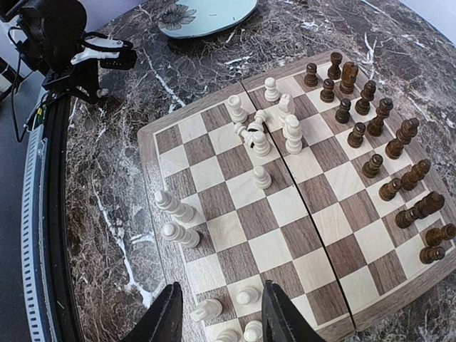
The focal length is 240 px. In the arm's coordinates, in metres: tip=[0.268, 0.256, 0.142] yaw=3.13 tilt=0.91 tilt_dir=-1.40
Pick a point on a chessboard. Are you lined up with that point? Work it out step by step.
Chessboard: pixel (318, 233)
Where the gripper would land if it went straight down: (251, 287)
Gap right in the image ≈ 0.060 m
Gap up in the image ≈ 0.042 m
Image right, in the arm's axes = (cos(yaw), sin(yaw)) = (cos(3.13), sin(3.13)) = (-1.000, 0.012)
Image up, in the arm's axes = (-sin(yaw), cos(yaw)) = (-0.012, -1.000)
Move = gap right * image right + gap up * image up = 0.060 * (-1.000, 0.012) + 0.042 * (-0.012, -1.000) = (-0.061, -0.041) m
New position = tip + move = (0.268, 0.256) + (-0.061, -0.041) = (0.207, 0.215) m
Distance to move = sqrt((-0.061)^2 + (-0.041)^2) = 0.073 m
Lined up (within 0.02 m)? 0.073 >= 0.02, so no
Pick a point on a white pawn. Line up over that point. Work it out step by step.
White pawn: pixel (271, 94)
Where the gripper would land if it went straight down: (251, 287)
Gap right in the image ≈ 0.034 m
Gap up in the image ≈ 0.188 m
Image right, in the arm's axes = (cos(yaw), sin(yaw)) = (cos(3.13), sin(3.13)) = (-1.000, 0.012)
Image up, in the arm's axes = (-sin(yaw), cos(yaw)) = (-0.012, -1.000)
Move = gap right * image right + gap up * image up = 0.034 * (-1.000, 0.012) + 0.188 * (-0.012, -1.000) = (-0.036, -0.188) m
New position = tip + move = (0.268, 0.256) + (-0.036, -0.188) = (0.232, 0.068) m
Distance to move = sqrt((-0.036)^2 + (-0.188)^2) = 0.191 m
Lined up before moving (within 0.02 m)? 0.191 >= 0.02, so no
